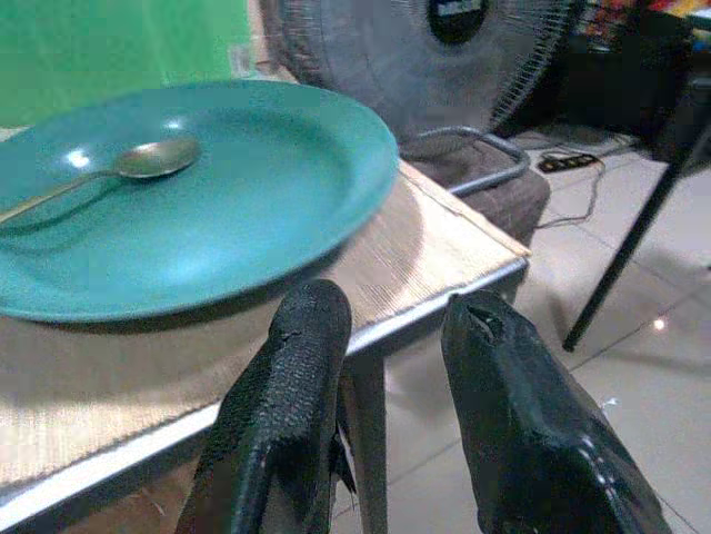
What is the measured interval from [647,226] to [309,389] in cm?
89.4

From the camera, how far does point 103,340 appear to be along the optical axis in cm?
18.2

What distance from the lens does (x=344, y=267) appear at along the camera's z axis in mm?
216

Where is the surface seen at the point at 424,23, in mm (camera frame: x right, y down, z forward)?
(89, -331, 614)

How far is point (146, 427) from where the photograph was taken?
15.6cm

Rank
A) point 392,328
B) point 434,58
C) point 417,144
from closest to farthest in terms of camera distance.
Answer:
point 392,328, point 434,58, point 417,144

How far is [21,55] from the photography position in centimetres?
34.2

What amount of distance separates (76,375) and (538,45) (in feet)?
2.590

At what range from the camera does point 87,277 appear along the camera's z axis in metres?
0.203

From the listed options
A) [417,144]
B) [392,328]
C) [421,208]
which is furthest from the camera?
[417,144]

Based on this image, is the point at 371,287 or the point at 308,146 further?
the point at 308,146

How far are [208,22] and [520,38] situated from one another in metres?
0.507

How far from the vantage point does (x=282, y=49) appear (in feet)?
2.131

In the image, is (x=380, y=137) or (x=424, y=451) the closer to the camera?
(x=380, y=137)

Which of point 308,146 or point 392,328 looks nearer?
point 392,328

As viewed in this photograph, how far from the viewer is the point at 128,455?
150mm

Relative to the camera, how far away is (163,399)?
0.164 m

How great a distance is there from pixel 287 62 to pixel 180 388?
61.1 cm

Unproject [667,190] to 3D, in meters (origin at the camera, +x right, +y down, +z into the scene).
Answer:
(0.514, -0.127, 0.751)

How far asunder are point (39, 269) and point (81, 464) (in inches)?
3.82

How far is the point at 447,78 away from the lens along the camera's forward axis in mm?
679

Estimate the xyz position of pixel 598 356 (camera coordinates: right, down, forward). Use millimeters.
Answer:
(531, 200, 1003)

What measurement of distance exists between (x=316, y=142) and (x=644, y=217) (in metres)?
0.728
